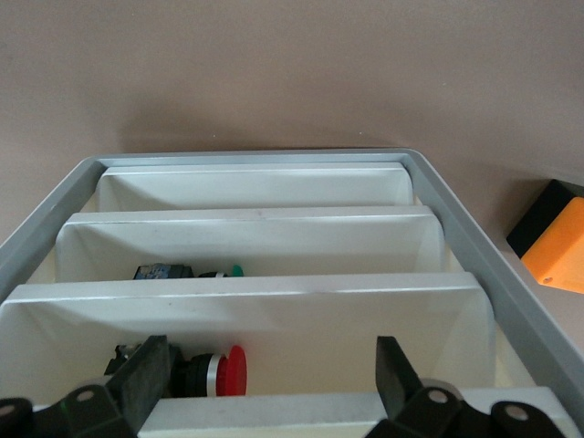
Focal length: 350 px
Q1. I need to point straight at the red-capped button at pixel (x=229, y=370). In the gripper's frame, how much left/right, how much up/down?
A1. 2.8 cm left; 2.7 cm down.

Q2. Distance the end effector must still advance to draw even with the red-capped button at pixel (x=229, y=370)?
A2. Approximately 3.8 cm.

